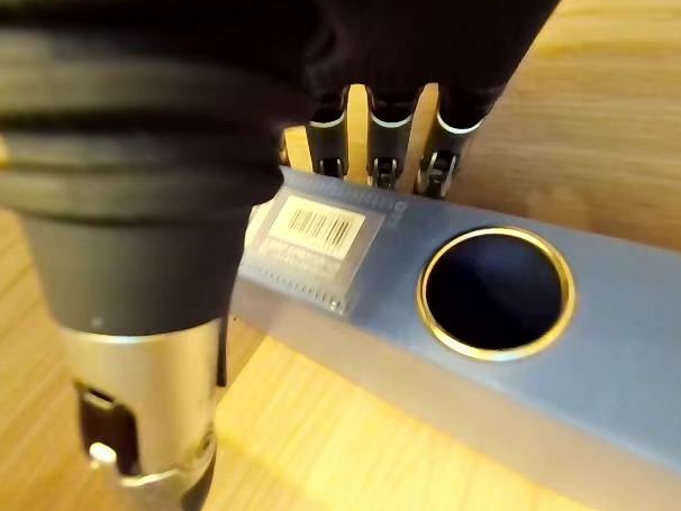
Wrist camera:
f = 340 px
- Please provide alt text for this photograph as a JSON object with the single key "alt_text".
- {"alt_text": "A robotic hand with black and silver fingers beside a long blue-grey box on a wooden surface."}
- How far is point [396, 28] from me, looking through this camera?
- 7.6 centimeters.
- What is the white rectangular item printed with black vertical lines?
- A barcode label
- Next: point [390, 219] or point [215, 362], which is closer to the camera?
- Point [215, 362].
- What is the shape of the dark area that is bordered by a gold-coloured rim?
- The dark area is round.
- How far into the scene is point [150, 339], counting from the camera?
- 5.6 centimeters.
- Tell me the distance between the camera and the spot @ [611, 358].
- 8.8 centimeters.
